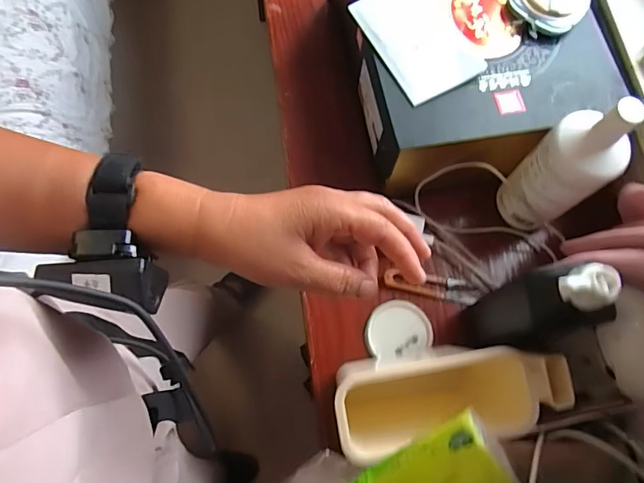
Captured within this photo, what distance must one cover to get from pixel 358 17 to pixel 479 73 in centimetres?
13.4

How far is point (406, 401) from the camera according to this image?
463 millimetres

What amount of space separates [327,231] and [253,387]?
1.012 metres

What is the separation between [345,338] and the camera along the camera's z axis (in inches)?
19.76

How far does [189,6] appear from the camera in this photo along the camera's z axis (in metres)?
1.742

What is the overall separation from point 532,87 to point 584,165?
10.6cm

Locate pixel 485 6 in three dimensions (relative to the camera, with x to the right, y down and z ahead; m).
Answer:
(0.173, -0.249, 0.497)

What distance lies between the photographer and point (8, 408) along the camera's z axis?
0.192 meters

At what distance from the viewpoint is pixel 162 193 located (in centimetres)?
28.4

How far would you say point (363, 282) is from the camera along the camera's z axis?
30.6 centimetres

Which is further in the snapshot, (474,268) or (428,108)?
(474,268)

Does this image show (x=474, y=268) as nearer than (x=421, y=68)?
No

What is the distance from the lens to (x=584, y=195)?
44.0 cm

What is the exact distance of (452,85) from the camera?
458 mm

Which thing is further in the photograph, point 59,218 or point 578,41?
point 578,41

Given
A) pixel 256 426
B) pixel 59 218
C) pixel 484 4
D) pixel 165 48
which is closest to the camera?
pixel 59 218

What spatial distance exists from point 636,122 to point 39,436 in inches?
17.21

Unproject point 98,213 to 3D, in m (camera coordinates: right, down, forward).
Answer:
(-0.132, -0.016, 0.279)

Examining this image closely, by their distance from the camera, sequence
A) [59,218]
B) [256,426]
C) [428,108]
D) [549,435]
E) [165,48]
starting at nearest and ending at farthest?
[59,218], [549,435], [428,108], [256,426], [165,48]

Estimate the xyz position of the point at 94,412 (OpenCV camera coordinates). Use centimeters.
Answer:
(-13.2, 9.9, 27.3)

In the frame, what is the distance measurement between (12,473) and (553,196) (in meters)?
0.458

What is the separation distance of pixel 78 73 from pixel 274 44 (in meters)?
0.623

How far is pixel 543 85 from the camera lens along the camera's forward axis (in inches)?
18.24
